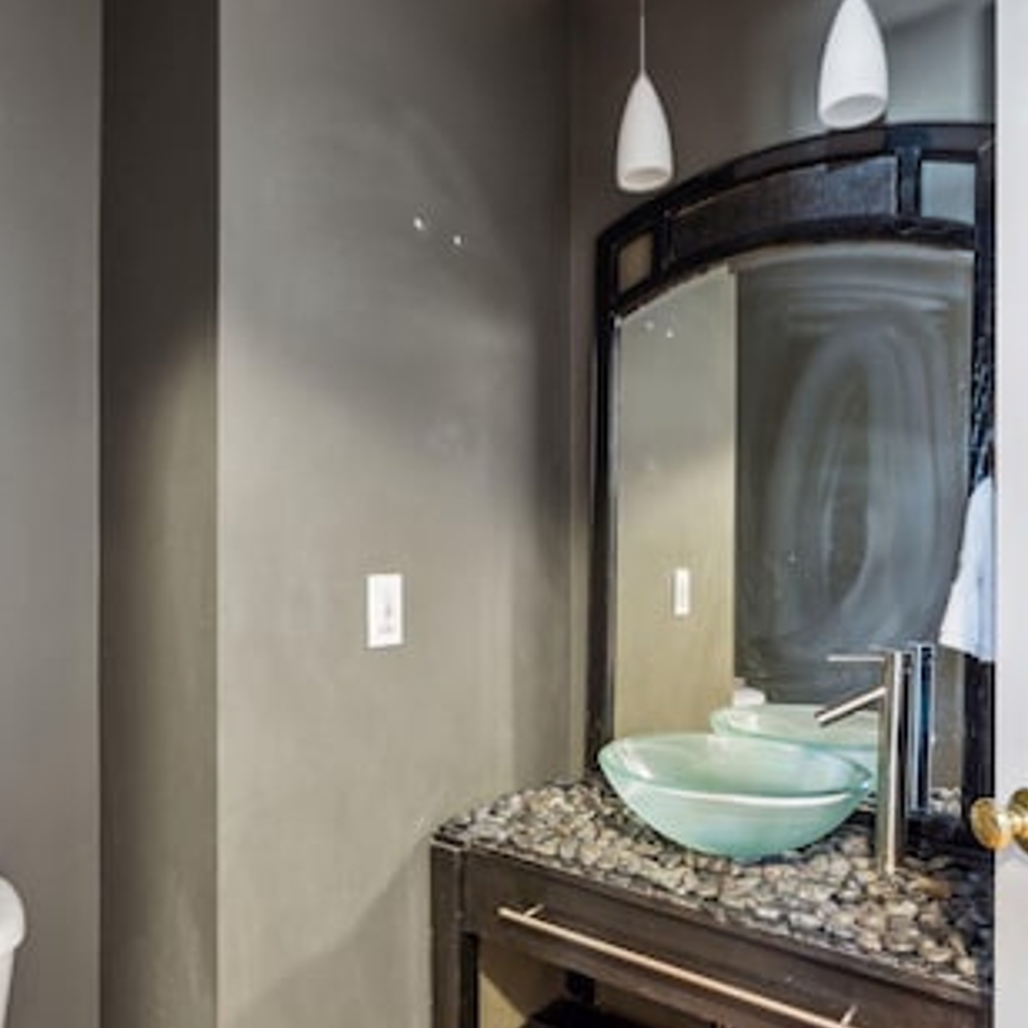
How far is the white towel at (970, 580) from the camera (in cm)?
121.5
